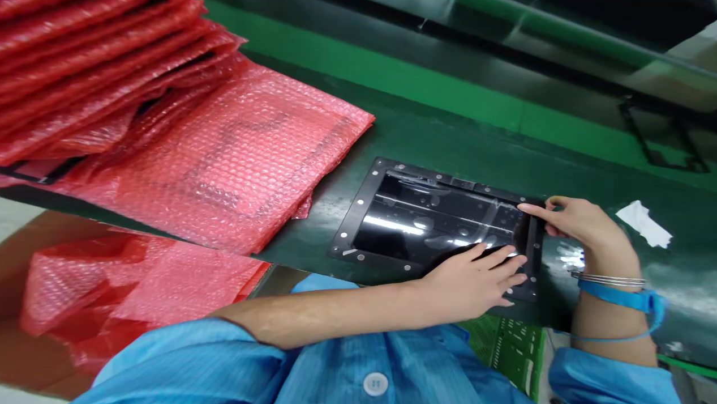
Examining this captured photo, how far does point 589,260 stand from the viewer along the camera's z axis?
0.17 metres

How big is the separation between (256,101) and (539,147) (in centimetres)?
46.1

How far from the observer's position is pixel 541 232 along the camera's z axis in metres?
0.23

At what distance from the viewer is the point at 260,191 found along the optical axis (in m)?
0.25

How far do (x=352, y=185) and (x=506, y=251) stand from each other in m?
0.24

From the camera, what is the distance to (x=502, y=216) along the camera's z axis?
0.24m

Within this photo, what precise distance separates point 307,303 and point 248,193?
6.72 inches

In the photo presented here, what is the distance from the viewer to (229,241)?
24.5cm

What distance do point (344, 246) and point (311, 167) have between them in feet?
0.45

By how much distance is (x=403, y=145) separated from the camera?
0.984ft

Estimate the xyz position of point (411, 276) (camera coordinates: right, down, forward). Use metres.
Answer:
(0.066, 0.123, 0.227)

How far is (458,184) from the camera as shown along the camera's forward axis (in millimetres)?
267

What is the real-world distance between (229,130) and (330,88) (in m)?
0.18

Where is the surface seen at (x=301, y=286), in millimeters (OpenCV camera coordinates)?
(-107, 217, 400)

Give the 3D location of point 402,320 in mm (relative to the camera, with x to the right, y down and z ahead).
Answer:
(41, 147, 174)

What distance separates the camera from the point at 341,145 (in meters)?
0.26

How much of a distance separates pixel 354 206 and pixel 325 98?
0.659ft

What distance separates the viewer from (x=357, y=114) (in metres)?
0.27
